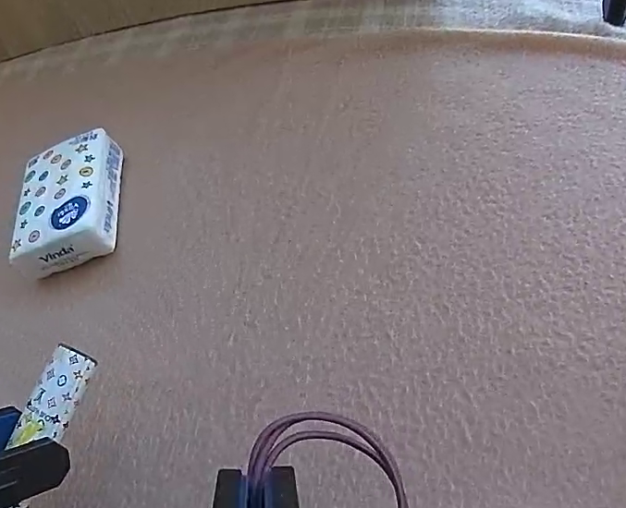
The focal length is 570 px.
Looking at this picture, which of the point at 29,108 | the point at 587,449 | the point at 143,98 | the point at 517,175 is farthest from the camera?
the point at 29,108

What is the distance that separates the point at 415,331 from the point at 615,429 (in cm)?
8.2

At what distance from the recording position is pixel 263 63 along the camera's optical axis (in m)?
0.331

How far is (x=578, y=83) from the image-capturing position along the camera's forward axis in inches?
10.12

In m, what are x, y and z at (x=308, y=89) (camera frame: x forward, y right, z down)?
(0.304, -0.001, -0.091)

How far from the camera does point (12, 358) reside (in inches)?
10.14

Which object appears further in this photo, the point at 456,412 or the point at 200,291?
the point at 200,291

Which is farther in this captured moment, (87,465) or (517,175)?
(517,175)

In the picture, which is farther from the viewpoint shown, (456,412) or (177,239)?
(177,239)

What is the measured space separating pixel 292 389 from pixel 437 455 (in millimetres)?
60

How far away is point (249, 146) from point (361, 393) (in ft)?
0.485

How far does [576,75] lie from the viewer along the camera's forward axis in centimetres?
26.1

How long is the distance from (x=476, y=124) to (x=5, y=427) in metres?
0.242

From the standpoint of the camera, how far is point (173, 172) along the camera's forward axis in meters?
0.297

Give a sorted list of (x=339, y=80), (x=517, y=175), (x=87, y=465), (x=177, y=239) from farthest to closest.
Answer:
1. (x=339, y=80)
2. (x=177, y=239)
3. (x=517, y=175)
4. (x=87, y=465)

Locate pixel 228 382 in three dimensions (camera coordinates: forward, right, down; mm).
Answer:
(217, -33, 50)

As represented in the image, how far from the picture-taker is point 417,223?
0.235 meters

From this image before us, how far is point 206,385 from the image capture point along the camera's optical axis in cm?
21.9

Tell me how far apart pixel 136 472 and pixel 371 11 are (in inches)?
11.59

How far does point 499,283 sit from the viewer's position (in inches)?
8.27

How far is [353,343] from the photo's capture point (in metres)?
0.213

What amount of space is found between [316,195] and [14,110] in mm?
296

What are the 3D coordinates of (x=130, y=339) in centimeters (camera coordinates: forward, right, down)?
(24.2, -8.1, 3.7)
